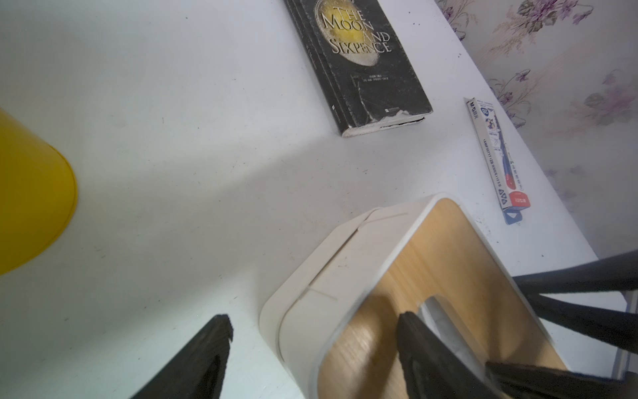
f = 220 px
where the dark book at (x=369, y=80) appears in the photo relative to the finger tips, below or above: above
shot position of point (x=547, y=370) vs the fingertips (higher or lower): lower
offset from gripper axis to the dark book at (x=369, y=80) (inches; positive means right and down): 2.7, -3.3
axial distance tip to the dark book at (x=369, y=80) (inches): 9.8
